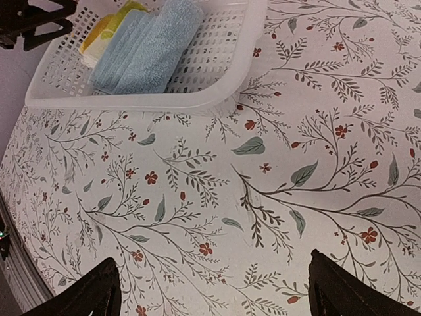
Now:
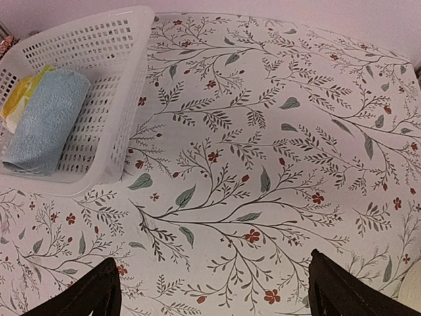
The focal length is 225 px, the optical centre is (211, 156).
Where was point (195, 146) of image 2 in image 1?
[320, 114]
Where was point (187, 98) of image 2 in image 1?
[312, 57]
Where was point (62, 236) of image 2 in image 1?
[137, 196]
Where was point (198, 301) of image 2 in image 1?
[289, 301]
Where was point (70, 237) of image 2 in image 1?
[147, 200]
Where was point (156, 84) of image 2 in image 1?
[273, 36]
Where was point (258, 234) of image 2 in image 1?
[375, 234]
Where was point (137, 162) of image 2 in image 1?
[248, 122]
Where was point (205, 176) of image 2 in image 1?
[330, 152]
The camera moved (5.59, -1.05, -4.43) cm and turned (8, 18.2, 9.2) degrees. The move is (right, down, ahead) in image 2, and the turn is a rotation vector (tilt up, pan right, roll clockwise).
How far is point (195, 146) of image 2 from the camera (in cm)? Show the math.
Match in image 1: (320, 114)
Lens distortion: too large to triangulate
Estimated depth ≈ 28.3 cm
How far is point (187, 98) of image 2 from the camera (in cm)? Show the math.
Match in image 1: (312, 57)
Lens distortion: too large to triangulate
Estimated depth ≈ 31.1 cm
